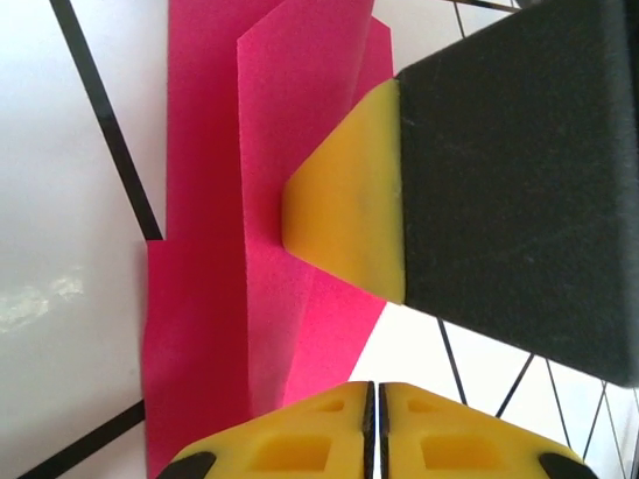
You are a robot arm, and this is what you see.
> Give the depth of the paper at (x=250, y=328) relative to the camera. Reply in plain English.
About 11.2 centimeters from the camera.
> The paper at (x=250, y=328) is to the right of the end effector, true? (yes/no)
no
